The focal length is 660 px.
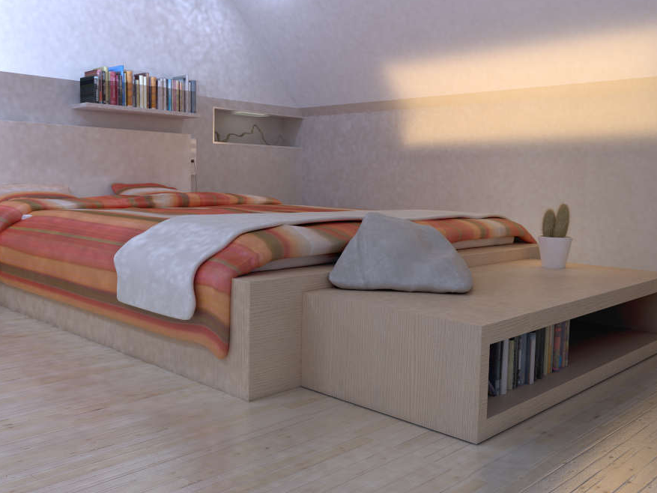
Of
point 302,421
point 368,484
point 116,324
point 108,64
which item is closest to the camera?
point 368,484

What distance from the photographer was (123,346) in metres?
2.47

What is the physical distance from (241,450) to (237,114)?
4585mm

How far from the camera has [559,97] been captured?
4451mm

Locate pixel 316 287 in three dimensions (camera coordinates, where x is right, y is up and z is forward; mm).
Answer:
(-39, -131, 2135)

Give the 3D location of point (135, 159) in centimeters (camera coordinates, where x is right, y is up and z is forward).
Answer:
(-141, 64, 485)

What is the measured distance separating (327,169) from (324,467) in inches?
182

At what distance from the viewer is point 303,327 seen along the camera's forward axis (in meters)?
2.10

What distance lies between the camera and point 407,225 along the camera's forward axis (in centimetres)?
239

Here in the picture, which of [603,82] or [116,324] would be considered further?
[603,82]

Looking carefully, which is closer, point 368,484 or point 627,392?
point 368,484

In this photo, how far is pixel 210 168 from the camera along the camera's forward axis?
17.9 ft

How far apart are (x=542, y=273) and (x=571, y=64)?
2117mm

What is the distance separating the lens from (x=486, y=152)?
4856 millimetres

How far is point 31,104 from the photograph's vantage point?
14.4ft

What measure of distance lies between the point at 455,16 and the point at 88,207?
265 centimetres

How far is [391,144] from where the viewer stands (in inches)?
215

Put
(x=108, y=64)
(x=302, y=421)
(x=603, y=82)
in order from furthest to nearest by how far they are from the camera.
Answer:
(x=108, y=64), (x=603, y=82), (x=302, y=421)

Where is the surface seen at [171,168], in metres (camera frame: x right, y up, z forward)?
(-1.20, 0.59, 5.08)

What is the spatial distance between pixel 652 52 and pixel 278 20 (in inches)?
111

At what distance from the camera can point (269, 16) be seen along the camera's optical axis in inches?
212

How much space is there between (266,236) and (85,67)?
10.3 feet

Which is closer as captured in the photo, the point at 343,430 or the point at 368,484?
the point at 368,484
